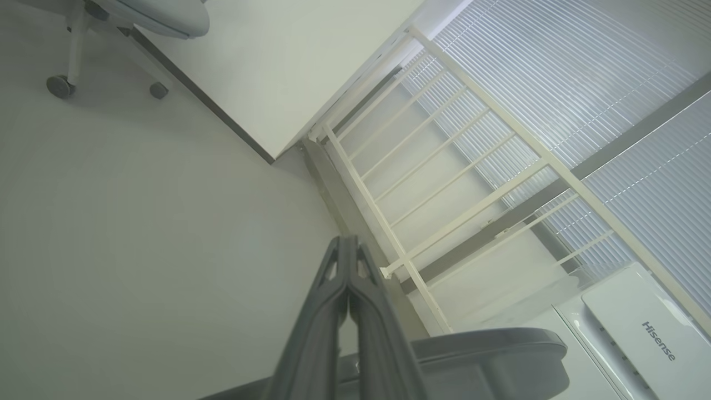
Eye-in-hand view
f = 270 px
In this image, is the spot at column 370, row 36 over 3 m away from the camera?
Nope
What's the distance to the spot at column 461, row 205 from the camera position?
1.101 m
